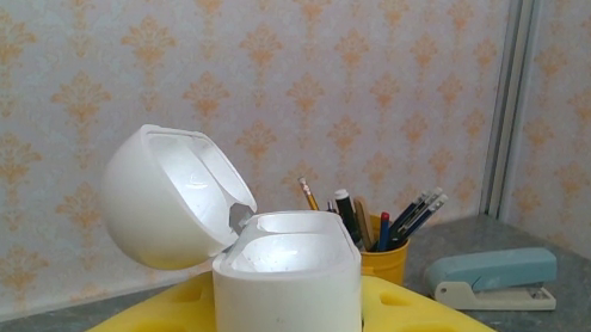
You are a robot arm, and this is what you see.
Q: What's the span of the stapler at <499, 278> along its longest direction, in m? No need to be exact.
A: 0.15 meters
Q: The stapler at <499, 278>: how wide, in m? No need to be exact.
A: 0.07 meters
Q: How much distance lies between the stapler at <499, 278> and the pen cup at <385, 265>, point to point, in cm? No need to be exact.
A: 20 centimeters
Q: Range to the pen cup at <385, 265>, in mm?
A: 429 millimeters
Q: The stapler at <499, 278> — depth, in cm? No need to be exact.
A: 54 centimeters
